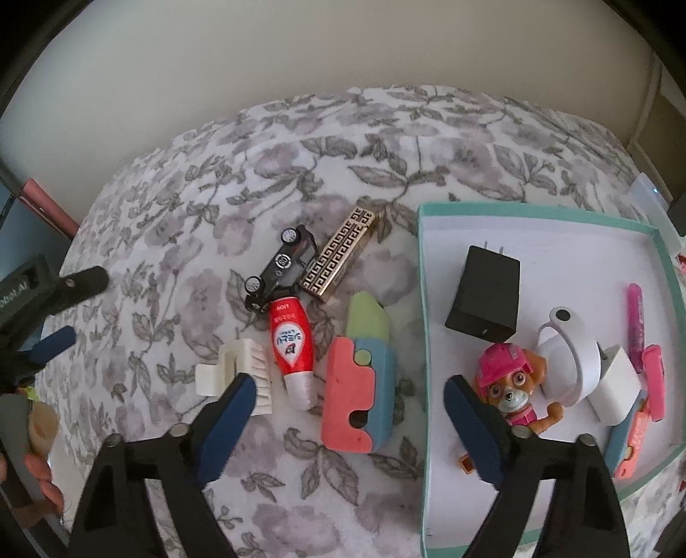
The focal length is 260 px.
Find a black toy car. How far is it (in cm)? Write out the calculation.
Pixel: (284, 270)
Edges: (252, 311), (310, 232)
Apparent span = √((310 - 252)² + (311 - 232)²) = 98 px
True span ≈ 6.9 cm
Distance from the camera = focal length · true span / apparent span = 260 · 6.9 / 98 = 18.3 cm
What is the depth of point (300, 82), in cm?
33.7
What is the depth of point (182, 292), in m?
0.23
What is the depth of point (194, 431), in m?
0.07
